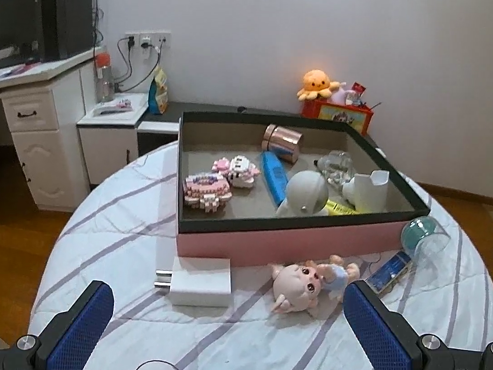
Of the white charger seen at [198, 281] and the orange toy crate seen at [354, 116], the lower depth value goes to the white charger.
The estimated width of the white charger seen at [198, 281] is 4 centimeters.
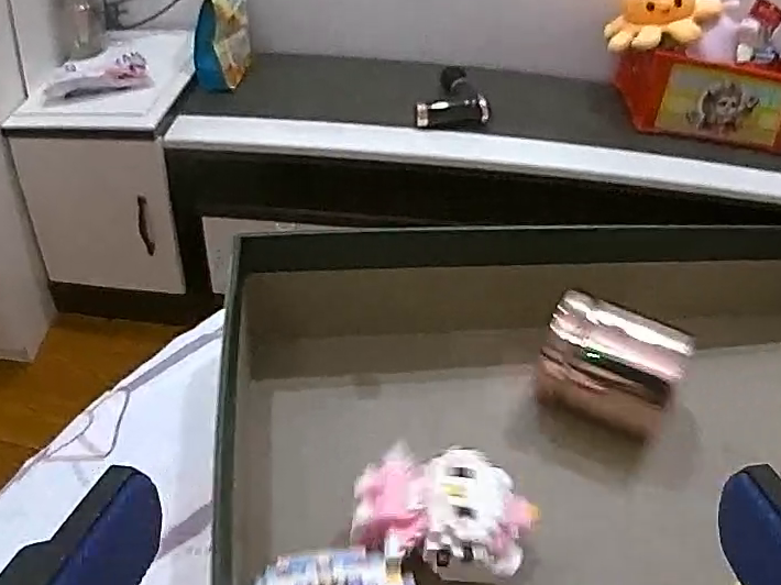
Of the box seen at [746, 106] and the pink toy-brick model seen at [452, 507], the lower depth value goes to the pink toy-brick model.
